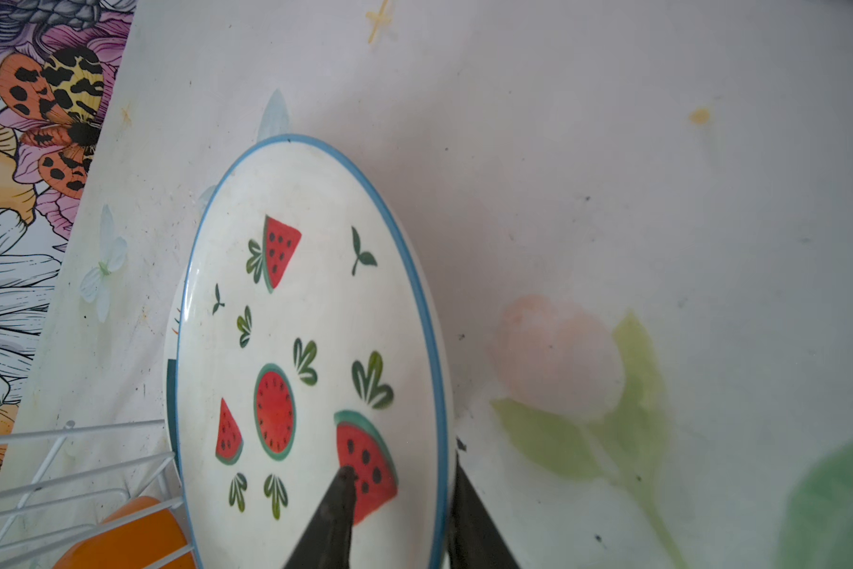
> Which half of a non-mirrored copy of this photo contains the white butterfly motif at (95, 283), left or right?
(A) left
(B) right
A
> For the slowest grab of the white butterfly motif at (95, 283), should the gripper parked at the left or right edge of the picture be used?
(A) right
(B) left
A
